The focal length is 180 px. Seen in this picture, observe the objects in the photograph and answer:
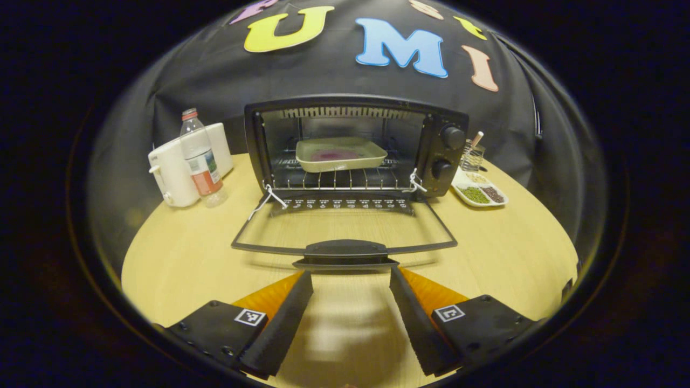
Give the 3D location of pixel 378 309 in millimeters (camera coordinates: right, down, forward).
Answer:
(37, 138, 149)

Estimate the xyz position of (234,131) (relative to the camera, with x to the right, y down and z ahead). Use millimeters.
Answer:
(-411, -283, 500)

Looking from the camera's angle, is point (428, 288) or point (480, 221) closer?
point (428, 288)

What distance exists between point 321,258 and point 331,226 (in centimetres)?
9.3

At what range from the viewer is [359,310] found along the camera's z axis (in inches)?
5.91

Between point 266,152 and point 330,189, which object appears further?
point 330,189

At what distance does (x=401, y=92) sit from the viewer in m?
0.460

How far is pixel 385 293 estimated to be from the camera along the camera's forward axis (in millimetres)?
167

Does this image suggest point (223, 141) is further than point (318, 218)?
Yes

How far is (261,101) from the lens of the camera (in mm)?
190

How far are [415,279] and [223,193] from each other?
0.409 m

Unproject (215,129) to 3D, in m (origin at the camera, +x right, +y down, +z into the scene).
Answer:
(-0.351, -0.213, 0.333)

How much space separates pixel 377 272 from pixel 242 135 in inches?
25.55

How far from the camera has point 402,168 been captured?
31.4cm

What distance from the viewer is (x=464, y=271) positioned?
0.177m

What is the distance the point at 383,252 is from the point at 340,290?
0.235 feet

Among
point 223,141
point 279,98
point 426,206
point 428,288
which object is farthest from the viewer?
point 223,141

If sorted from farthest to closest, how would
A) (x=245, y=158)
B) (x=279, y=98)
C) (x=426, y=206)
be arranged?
(x=245, y=158), (x=426, y=206), (x=279, y=98)

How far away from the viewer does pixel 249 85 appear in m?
0.395

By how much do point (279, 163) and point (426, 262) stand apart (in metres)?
0.317

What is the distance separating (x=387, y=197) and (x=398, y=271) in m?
0.184

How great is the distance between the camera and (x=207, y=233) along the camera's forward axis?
245 millimetres

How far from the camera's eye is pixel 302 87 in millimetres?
438
